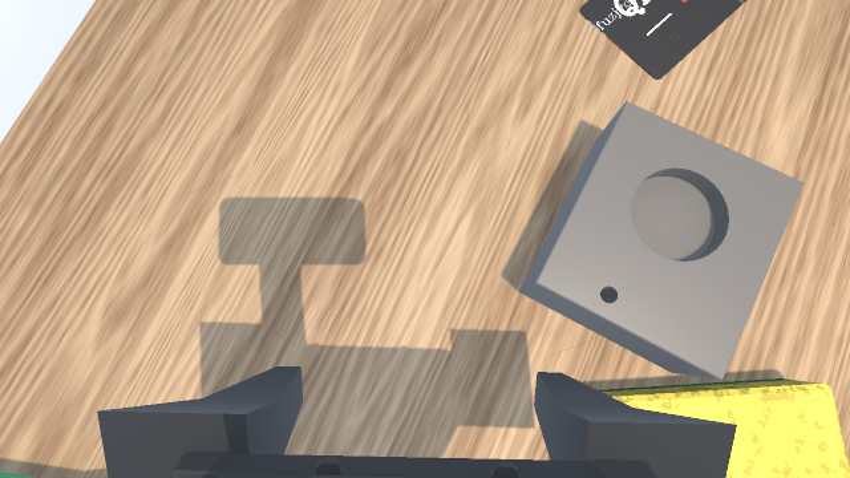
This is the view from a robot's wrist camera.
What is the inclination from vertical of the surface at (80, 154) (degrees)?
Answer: 90
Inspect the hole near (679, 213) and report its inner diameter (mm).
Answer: 36
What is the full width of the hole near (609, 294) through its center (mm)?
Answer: 6
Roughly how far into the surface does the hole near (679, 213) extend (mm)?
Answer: 10
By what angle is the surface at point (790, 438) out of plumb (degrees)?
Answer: 90
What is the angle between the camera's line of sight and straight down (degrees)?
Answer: 12
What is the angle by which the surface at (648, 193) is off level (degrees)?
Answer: 0
